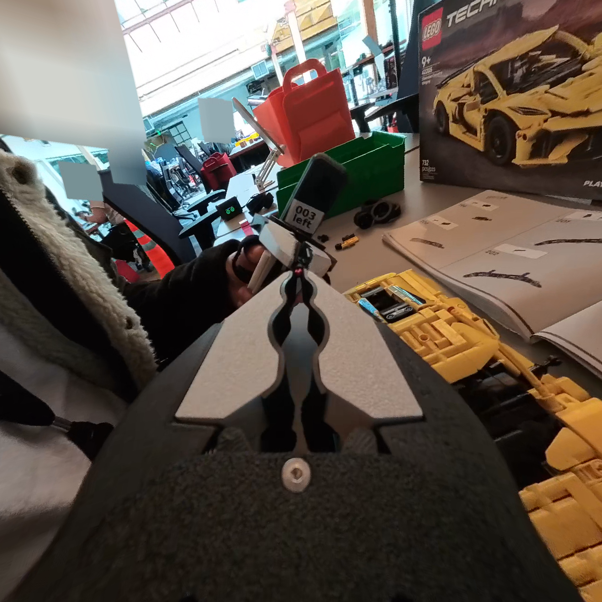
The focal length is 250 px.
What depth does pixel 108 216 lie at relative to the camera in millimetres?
2928

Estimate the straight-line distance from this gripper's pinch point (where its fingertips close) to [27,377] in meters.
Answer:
0.234

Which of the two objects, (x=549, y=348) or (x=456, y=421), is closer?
(x=456, y=421)

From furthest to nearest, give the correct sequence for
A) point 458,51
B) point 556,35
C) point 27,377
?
point 458,51
point 556,35
point 27,377

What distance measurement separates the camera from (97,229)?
298.2cm

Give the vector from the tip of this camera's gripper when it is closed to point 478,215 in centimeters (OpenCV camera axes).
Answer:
(26.8, -11.3, 22.8)

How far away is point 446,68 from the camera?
40.5 cm

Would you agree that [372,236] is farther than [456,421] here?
Yes

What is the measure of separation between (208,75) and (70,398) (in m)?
6.463

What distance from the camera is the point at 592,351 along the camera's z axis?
180 mm

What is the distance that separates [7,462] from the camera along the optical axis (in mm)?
166

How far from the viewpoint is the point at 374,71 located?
3.233m

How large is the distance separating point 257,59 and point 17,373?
6567mm

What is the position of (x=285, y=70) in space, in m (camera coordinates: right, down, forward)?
(-0.295, -4.470, 4.903)

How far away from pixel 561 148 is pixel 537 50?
11.8 cm

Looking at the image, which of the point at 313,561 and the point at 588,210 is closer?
the point at 313,561

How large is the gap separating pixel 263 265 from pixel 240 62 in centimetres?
649.3

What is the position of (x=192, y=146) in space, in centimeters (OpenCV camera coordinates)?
(-186.8, -265.8, 435.6)

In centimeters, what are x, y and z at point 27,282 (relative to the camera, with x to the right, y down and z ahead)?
(-21.3, -1.4, 19.7)

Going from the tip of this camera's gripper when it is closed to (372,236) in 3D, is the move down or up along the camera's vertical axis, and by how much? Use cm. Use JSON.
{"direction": "up", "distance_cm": 10.1}

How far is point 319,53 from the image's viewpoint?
4839mm

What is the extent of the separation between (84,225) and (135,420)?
13.184ft

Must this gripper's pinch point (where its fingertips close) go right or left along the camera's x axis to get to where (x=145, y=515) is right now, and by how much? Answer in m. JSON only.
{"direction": "left", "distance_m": 0.027}

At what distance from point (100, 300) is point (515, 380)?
33.3 centimetres

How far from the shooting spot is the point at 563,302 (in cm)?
22.0

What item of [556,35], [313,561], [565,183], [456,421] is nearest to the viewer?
[313,561]

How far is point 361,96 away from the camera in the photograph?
11.923 feet
